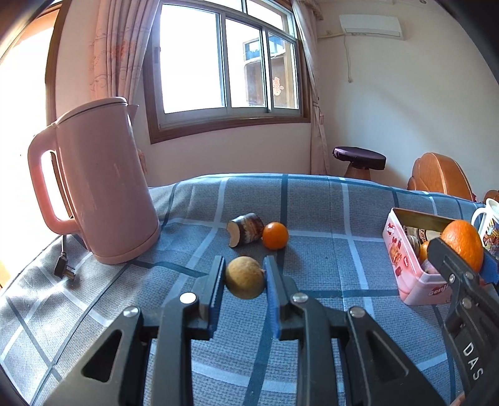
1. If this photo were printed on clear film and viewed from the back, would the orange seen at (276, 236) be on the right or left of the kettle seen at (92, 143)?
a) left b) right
a
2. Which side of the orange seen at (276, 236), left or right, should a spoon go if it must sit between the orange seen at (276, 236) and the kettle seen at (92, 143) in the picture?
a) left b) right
a
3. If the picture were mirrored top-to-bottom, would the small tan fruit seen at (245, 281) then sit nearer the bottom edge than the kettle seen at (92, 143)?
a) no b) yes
a
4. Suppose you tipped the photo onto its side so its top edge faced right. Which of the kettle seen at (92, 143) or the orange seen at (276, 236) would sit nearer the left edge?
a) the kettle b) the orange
b
